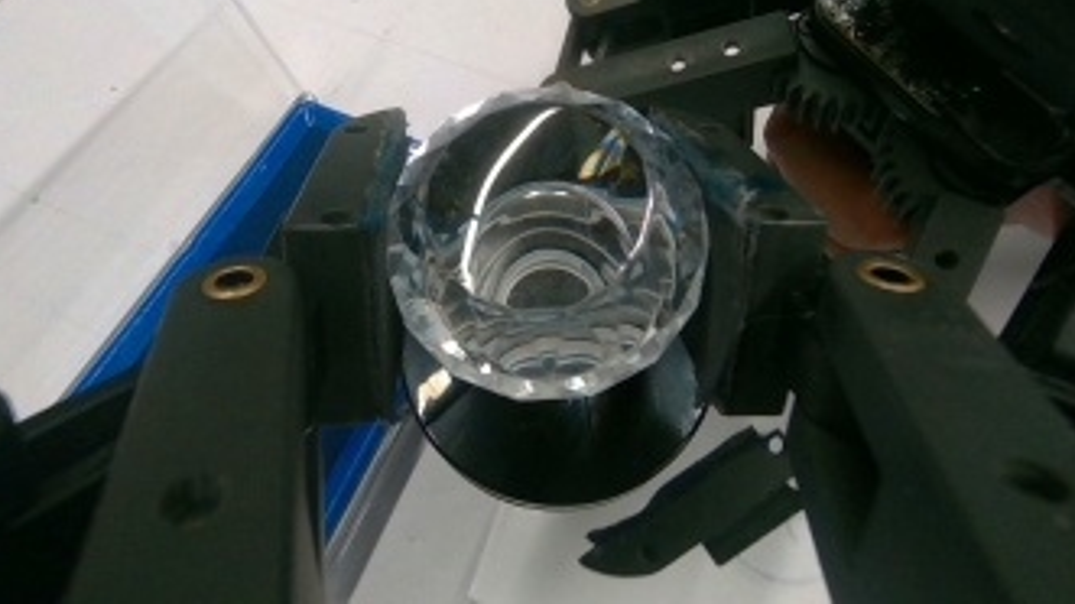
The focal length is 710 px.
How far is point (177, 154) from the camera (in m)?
0.26
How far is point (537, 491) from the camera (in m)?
0.10
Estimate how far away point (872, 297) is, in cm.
7.5
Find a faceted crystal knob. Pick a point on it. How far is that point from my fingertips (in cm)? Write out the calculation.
Where the fingertips would meet: pixel (522, 184), depth ≈ 10.8 cm
Faceted crystal knob: pixel (543, 206), depth ≈ 10.1 cm
Forward = object depth - fingertip depth = 10.1 - 10.8 = -0.7 cm
Right of the fingertips ≈ 0.3 cm
Down from the fingertips ≈ 0.3 cm
Distance = sqrt(forward^2 + right^2 + down^2) = sqrt((-0.7)^2 + 0.3^2 + 0.3^2) = 0.8 cm
